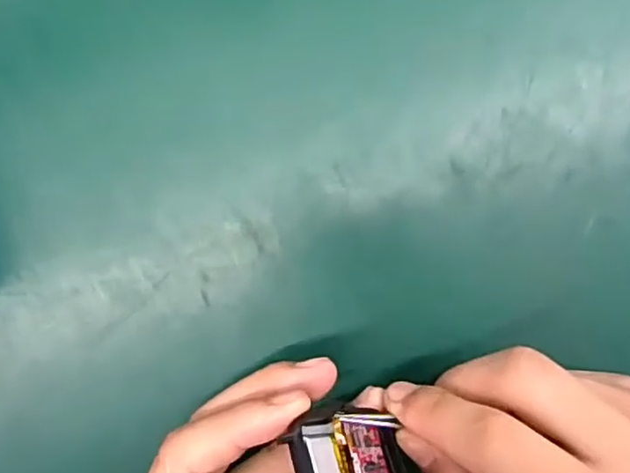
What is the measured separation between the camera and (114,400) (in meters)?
0.276

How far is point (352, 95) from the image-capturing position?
277mm

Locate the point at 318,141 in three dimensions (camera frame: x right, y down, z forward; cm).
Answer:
(0.2, -3.9, 27.6)

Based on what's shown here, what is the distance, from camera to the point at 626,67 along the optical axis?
0.278m

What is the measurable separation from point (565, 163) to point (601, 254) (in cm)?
4.1

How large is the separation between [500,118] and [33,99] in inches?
7.57

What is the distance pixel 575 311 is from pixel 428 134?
0.096 meters

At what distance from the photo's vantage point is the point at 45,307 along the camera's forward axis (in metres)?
0.274

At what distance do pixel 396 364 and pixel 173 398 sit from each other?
95mm

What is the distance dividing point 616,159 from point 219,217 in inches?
6.51

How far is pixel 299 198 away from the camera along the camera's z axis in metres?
0.276

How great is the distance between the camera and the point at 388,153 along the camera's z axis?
0.277 m

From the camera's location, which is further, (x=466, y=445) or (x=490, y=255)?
(x=490, y=255)

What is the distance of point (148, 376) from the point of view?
27.6 centimetres

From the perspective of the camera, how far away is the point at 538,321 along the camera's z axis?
0.903 ft

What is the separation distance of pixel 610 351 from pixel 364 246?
0.111 m

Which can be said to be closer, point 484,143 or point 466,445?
point 466,445

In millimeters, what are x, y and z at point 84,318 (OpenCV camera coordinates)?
(-96, 34, 274)

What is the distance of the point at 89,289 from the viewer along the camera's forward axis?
27.5 centimetres

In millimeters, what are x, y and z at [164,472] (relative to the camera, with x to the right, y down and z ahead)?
(-48, 76, 209)
